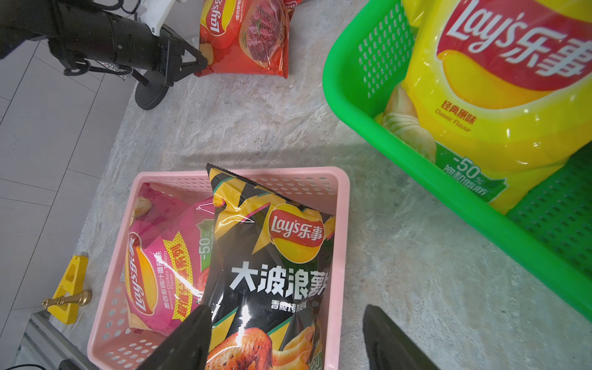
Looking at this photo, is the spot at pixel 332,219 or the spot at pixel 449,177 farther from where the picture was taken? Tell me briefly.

The spot at pixel 332,219 is further away.

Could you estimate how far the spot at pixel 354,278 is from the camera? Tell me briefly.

Roughly 9.9 inches.

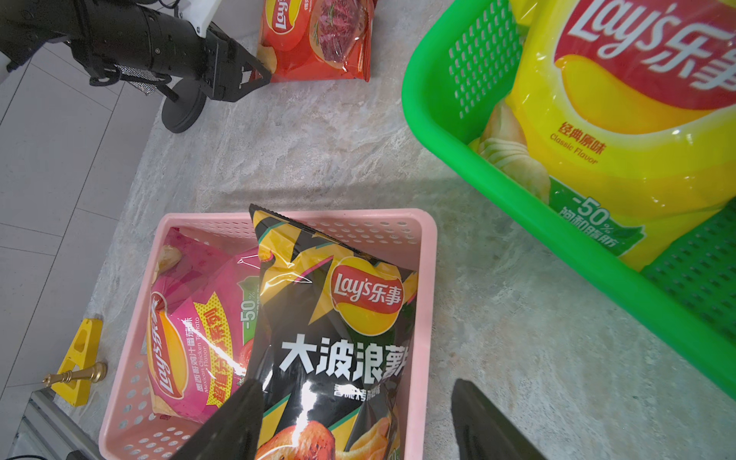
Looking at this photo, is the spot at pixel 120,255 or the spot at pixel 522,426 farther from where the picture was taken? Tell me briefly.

The spot at pixel 120,255 is further away.

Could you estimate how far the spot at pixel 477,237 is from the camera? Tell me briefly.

Roughly 10.0 inches.

